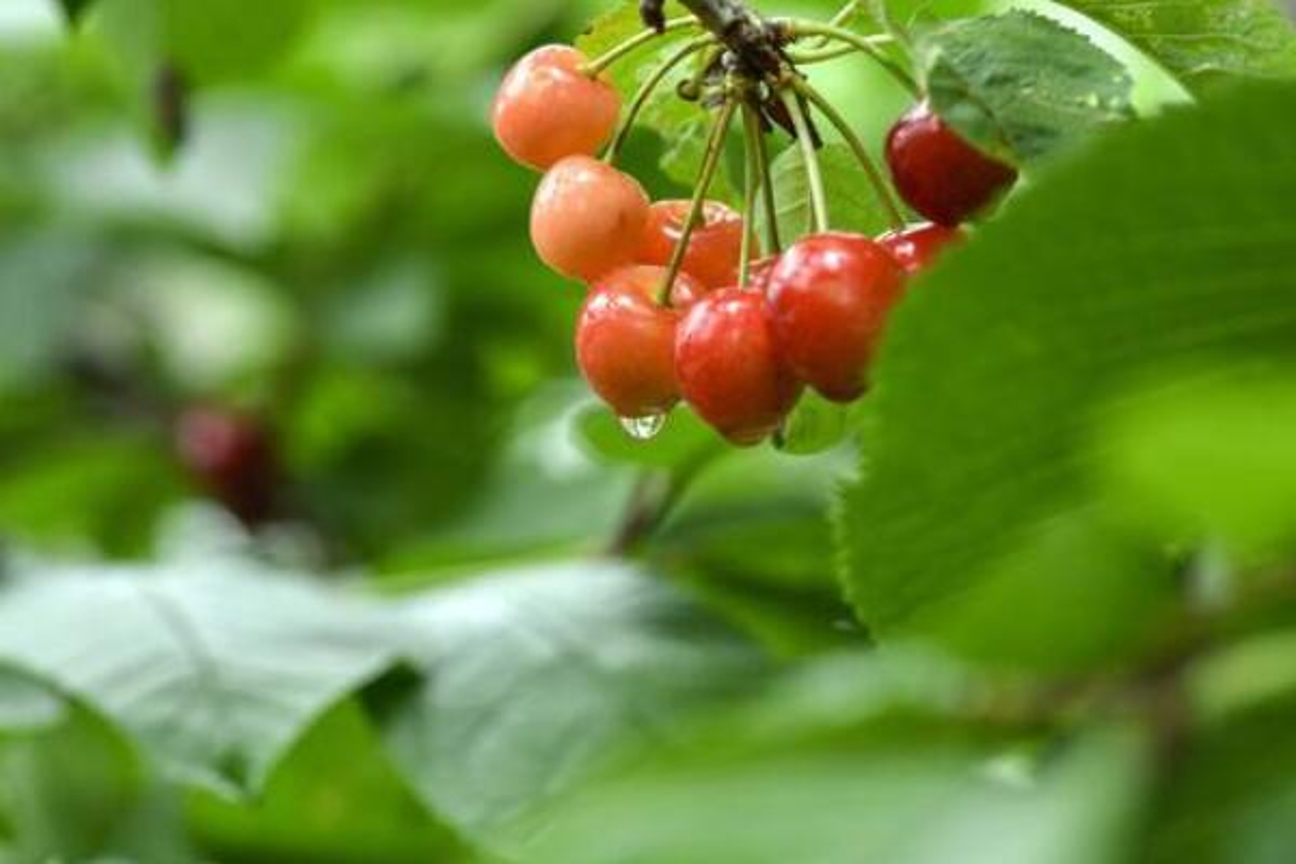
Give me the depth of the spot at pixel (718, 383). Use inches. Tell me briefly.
The spot at pixel (718, 383) lies at roughly 19.0in from the camera.
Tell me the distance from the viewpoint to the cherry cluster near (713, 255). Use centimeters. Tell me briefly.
Measured from the camera, the cherry cluster near (713, 255) is 51.2cm away.
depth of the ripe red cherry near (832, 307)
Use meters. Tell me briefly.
The estimated depth of the ripe red cherry near (832, 307) from the camera is 0.470m.
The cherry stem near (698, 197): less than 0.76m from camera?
yes
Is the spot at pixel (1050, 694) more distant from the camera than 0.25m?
yes
